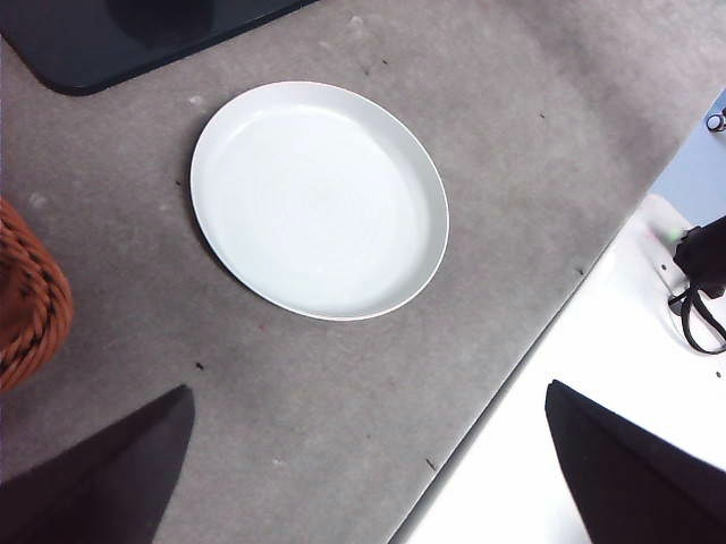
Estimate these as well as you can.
<question>I'd like to know the width of the plate. (in inches) Leave out the unit.</question>
<answer>7.4</answer>
<question>Give me the depth of the plate. (in inches) Leave out the unit.</question>
<answer>14.4</answer>
